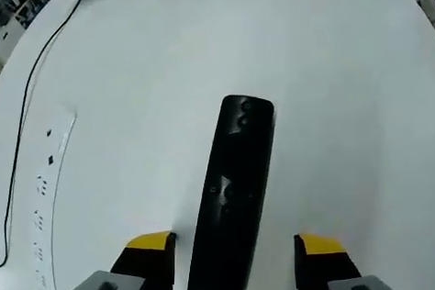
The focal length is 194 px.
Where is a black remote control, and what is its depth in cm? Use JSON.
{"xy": [231, 199], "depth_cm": 11.5}
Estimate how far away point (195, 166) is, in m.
0.13
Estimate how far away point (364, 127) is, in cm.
14.1
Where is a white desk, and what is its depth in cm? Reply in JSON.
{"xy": [364, 123], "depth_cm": 14.2}
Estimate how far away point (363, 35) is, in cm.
17.4
